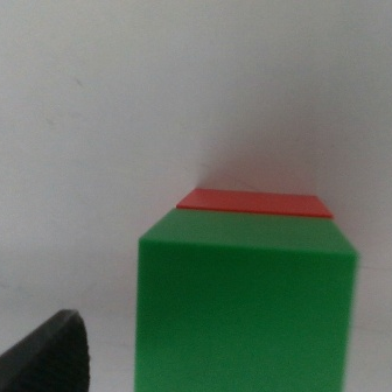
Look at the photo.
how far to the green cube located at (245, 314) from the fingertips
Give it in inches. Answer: The distance from the fingertips to the green cube located at (245, 314) is 0.3 in.
